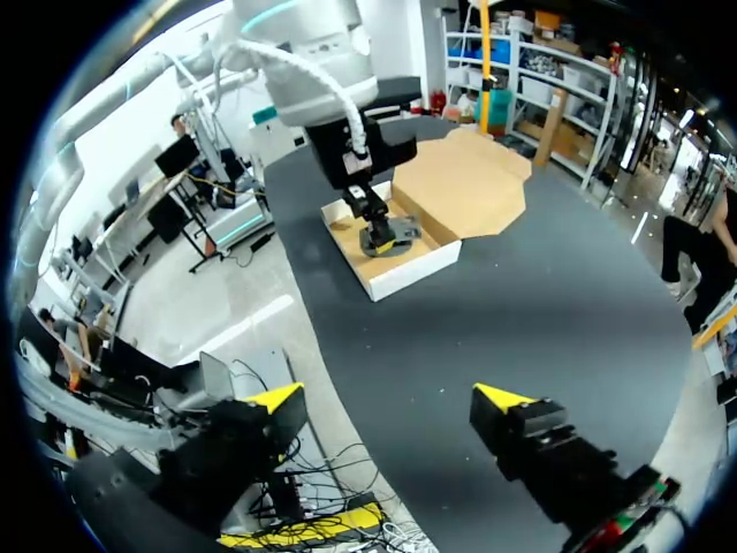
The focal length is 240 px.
Operator: What's the range from the camera to the spot at column 449, row 442?
Robot: around 22 cm
Operator: Tell me if the spot at column 571, row 160 is nearer to the camera than 100 cm. Answer yes or no.
Robot: no
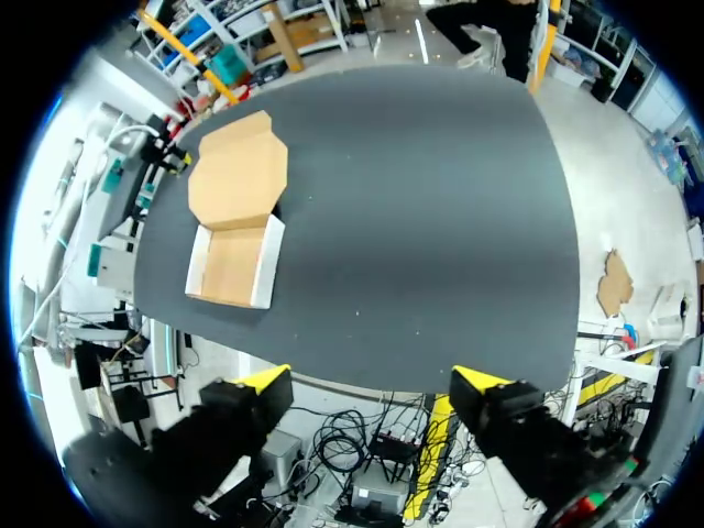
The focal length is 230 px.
Operator: What's the range from the camera to the spot at column 301, row 205?
Robot: around 36 cm
Operator: Tell me if the spot at column 242, row 205 is nearer to the camera than 10 cm. Answer yes or no.
Robot: no
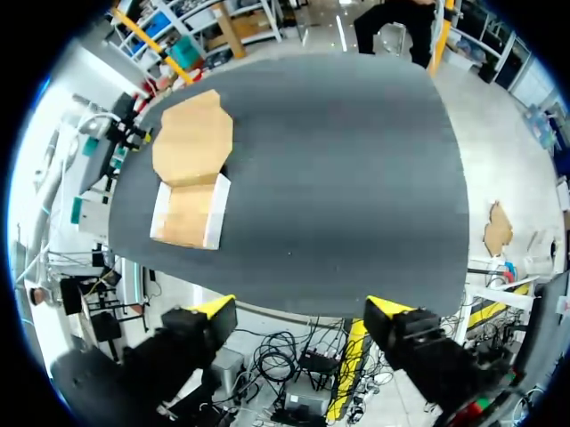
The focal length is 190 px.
Operator: What's the range from the camera to the spot at column 267, row 330?
Robot: around 95 cm
Operator: Tell me if the spot at column 410, row 118 is nearer to the camera than 20 cm. Answer yes or no.
Robot: no
